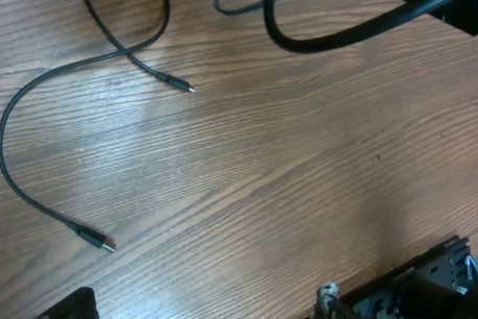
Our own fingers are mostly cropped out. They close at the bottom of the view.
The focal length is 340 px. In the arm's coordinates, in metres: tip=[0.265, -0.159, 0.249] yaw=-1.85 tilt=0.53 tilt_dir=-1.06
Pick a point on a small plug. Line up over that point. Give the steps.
Small plug: pixel (171, 79)
Spot straight below the gripper: (110, 199)
Error right in the image: about 0.060 m
Error up in the image: about 0.119 m
Image right, in the arm's axes = (cos(yaw), sin(yaw)) = (cos(-1.85), sin(-1.85)) = (-0.276, -0.961)
Image up, in the arm's axes = (-sin(yaw), cos(yaw)) = (0.961, -0.276)
Move = error right * image right + error up * image up = 0.060 * (-0.276, -0.961) + 0.119 * (0.961, -0.276) = (0.098, -0.091) m
Goal = tip + move = (0.265, -0.159) + (0.098, -0.091) = (0.363, -0.250) m
Length of the move = sqrt(0.098^2 + (-0.091)^2) = 0.134 m
Lined up to begin with (within 0.02 m)? 0.134 >= 0.02, so no
